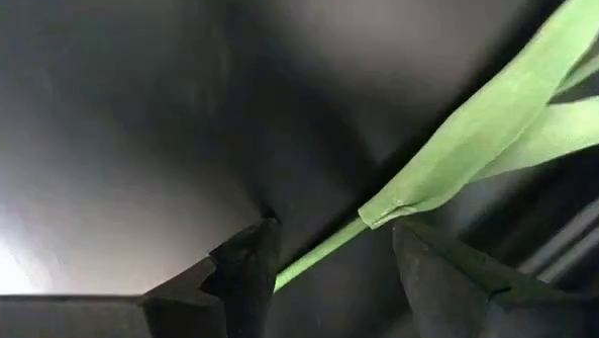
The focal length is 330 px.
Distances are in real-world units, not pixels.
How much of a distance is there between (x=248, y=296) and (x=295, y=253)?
0.162 ft

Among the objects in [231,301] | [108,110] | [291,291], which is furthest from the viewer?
[291,291]

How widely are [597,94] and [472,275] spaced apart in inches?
3.74

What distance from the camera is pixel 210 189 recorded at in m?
0.102

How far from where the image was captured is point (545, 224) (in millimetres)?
128

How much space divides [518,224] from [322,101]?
0.097 meters

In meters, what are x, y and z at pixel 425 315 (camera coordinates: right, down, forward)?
(0.032, 0.037, 0.082)

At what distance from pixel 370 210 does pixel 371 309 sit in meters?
0.057

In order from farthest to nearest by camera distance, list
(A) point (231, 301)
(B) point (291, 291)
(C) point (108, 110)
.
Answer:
(B) point (291, 291) → (C) point (108, 110) → (A) point (231, 301)

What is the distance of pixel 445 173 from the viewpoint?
0.360 ft

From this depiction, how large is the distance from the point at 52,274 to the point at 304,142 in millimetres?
91

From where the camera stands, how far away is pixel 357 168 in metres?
0.108

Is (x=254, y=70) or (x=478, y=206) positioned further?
(x=478, y=206)

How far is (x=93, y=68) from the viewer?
0.082 meters

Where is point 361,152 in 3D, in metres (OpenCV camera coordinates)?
(0.020, -0.005, 0.106)

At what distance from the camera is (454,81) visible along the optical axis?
101mm

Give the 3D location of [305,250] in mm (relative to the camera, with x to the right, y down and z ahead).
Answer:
(2, 30, 120)

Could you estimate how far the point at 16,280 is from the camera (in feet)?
0.341

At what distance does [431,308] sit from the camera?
0.078 metres

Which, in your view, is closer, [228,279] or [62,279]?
[228,279]

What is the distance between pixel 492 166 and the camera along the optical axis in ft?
0.374

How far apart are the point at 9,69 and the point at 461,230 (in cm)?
14.8

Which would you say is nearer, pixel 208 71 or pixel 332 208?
pixel 208 71
